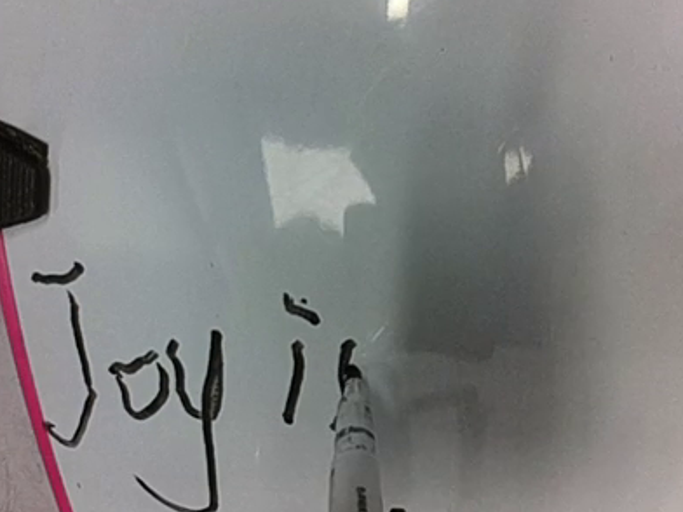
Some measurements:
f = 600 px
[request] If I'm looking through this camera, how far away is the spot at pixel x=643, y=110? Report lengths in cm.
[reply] Approximately 12.1 centimeters
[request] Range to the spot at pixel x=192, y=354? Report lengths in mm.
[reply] Approximately 157 millimeters
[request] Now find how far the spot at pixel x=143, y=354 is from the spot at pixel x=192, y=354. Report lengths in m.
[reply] Approximately 0.015 meters
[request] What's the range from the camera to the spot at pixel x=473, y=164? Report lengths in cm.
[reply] Approximately 13.3 centimeters
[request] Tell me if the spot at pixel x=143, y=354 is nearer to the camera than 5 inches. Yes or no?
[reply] No
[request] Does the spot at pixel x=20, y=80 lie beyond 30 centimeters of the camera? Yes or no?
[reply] No
